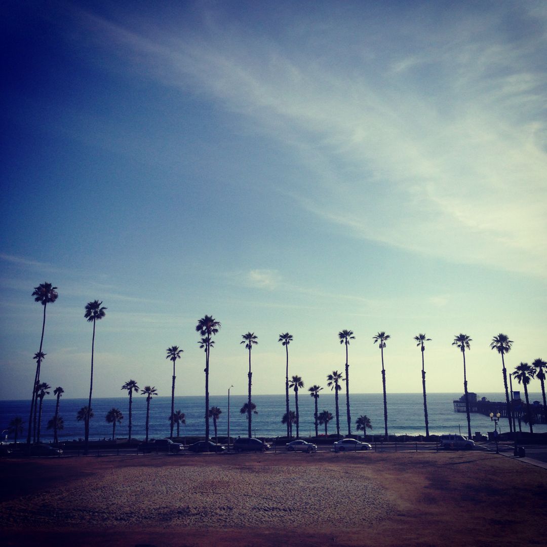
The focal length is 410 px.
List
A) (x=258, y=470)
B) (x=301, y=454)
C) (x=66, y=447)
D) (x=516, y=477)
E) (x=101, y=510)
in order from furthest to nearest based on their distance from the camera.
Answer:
(x=66, y=447), (x=301, y=454), (x=258, y=470), (x=516, y=477), (x=101, y=510)

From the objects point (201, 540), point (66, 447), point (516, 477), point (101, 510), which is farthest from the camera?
point (66, 447)

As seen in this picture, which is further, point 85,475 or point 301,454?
point 301,454

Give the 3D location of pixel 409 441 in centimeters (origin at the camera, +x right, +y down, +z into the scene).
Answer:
(2161, 2666, 6488)

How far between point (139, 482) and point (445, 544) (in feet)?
79.4

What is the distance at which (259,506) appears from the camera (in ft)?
88.8

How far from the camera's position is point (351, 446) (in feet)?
178

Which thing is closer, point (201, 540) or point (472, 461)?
point (201, 540)

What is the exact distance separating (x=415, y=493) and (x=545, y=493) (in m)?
8.48

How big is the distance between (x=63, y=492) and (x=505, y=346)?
237 feet

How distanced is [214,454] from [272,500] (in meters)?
26.9

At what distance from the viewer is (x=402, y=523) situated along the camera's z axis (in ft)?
75.9

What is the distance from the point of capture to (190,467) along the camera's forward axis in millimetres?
41125

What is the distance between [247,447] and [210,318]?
22034 millimetres

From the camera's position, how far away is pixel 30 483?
1307 inches

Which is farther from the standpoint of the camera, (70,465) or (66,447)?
(66,447)

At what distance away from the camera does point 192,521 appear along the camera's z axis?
2436cm

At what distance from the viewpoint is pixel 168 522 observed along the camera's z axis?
79.5ft

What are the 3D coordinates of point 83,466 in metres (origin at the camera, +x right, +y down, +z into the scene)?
(-19.48, 19.80, 42.09)

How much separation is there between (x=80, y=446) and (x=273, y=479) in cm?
4265

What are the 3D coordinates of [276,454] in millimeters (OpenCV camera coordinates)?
(412, 22582, 51250)

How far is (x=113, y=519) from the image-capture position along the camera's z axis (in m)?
25.0

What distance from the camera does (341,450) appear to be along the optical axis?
5362 centimetres
